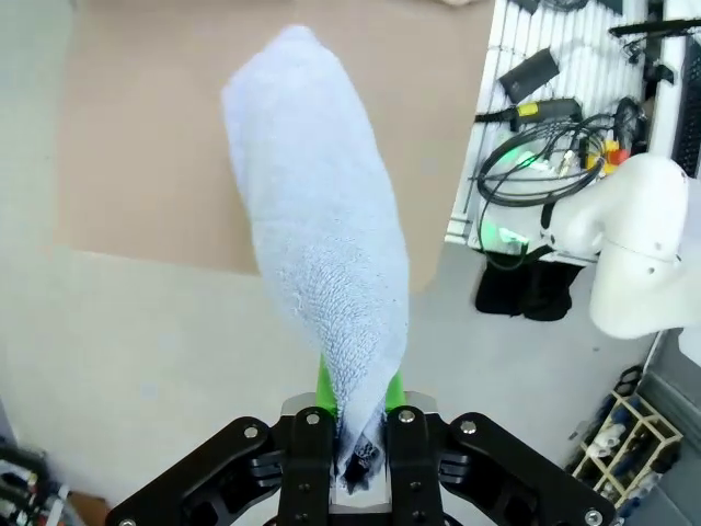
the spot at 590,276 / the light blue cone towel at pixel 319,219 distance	215.0 cm.
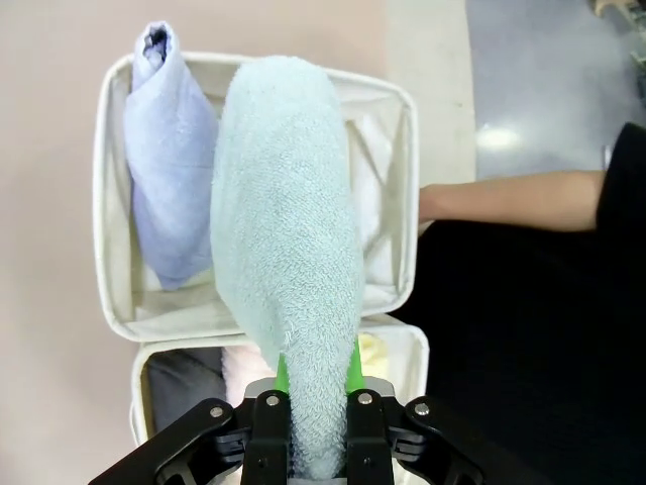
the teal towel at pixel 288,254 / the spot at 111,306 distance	17.5 cm.
